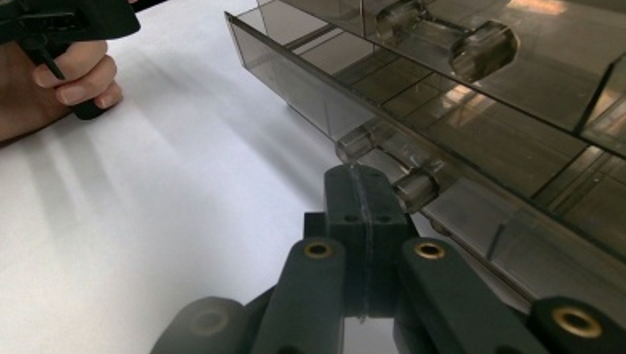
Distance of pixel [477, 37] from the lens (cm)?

It's 7.9 cm away.

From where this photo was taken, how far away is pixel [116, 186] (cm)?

Estimated at 20.3 cm.

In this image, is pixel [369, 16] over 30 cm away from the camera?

No.

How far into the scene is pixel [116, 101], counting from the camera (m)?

Depth: 0.258 m.

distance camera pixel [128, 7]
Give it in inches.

It's roughly 6.0 in from the lens.

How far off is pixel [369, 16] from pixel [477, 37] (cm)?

Looks like 4.4 cm.

